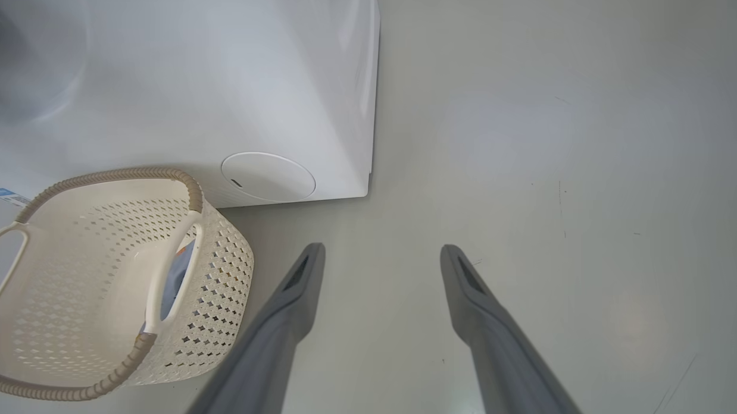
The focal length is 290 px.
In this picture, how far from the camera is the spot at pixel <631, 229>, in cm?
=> ~30.1 centimetres
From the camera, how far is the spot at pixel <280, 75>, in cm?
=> ~21.5 centimetres
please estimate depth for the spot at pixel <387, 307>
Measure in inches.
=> ~12.8 inches
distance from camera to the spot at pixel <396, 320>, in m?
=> ~0.318 metres
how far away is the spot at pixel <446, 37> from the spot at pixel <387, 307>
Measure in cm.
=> ~46.1 centimetres
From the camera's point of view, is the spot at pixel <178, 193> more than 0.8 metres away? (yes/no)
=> No
